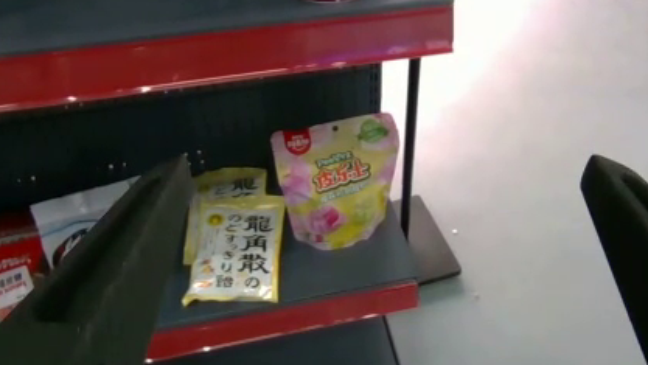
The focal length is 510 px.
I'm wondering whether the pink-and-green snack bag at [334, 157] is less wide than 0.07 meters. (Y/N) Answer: N
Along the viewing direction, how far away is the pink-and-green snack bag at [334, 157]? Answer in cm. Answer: 70 centimeters
